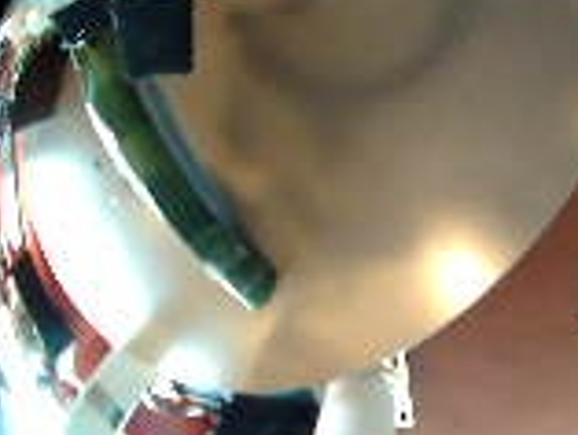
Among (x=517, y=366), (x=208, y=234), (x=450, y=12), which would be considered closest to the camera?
(x=450, y=12)

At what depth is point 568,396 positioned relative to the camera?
33.26 inches

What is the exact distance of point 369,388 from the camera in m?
0.293

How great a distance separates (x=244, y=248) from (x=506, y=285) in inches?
43.32

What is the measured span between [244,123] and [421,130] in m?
0.115

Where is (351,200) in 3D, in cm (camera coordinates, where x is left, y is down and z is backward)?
(-3.8, -1.1, -17.7)

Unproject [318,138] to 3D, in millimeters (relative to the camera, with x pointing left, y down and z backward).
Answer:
(-16, -48, -174)

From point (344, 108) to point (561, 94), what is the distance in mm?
135

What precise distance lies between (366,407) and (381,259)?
0.205 meters

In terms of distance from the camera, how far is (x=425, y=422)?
4.172 feet

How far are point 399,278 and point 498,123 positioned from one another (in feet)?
0.405

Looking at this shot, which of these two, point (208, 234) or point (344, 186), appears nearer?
point (344, 186)

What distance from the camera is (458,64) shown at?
125mm

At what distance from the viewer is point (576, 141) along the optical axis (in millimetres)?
100

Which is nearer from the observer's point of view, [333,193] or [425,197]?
[425,197]

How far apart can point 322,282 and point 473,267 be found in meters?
0.110

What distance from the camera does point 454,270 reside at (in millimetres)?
161

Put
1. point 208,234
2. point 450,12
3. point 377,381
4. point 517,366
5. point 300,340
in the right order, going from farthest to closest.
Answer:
point 517,366, point 377,381, point 300,340, point 208,234, point 450,12

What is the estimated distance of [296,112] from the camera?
17.6 centimetres

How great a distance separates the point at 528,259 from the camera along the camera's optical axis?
77.4 centimetres

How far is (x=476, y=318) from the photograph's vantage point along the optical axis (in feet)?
3.102

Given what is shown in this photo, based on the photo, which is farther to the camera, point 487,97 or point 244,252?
point 244,252

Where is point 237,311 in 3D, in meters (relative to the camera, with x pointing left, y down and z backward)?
(0.049, 0.079, -0.255)
